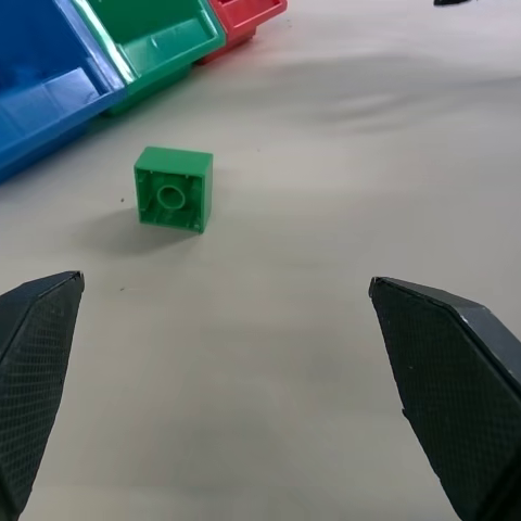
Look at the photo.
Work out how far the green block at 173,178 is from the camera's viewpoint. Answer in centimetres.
~18.6 cm
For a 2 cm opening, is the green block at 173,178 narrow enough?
no
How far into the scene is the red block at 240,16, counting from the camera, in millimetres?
~349 mm
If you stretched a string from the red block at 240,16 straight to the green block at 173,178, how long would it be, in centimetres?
~23.7 cm
